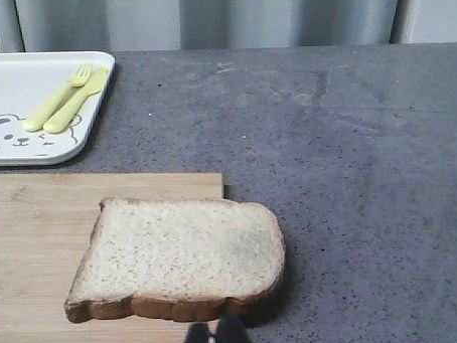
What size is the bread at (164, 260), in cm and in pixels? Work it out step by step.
Actual span ≈ 13.5 cm
Opposite edges: (82, 260), (284, 260)
Span in the image = 284 − 82 = 202 px
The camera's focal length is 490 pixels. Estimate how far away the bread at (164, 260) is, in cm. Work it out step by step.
Depth = focal length × actual span / span in the image = 490 × 13.5 / 202 = 32.7 cm
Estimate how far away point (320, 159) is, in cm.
48.4
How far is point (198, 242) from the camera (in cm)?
34.4
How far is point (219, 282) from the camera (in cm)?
31.5
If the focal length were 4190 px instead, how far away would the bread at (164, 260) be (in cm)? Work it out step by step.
Depth = focal length × actual span / span in the image = 4190 × 13.5 / 202 = 280.0 cm
